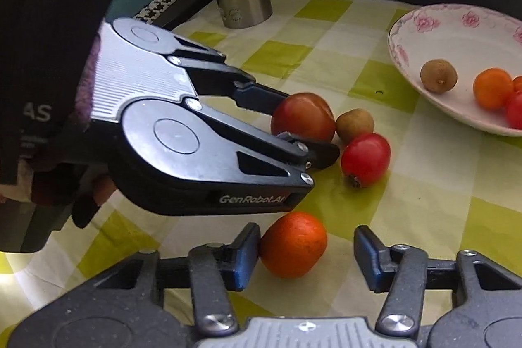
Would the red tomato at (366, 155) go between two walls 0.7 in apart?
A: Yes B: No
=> B: No
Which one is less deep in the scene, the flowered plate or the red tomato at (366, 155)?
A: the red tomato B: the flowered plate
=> A: the red tomato
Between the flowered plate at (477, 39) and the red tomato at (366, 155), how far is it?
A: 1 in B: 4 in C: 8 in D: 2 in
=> C: 8 in
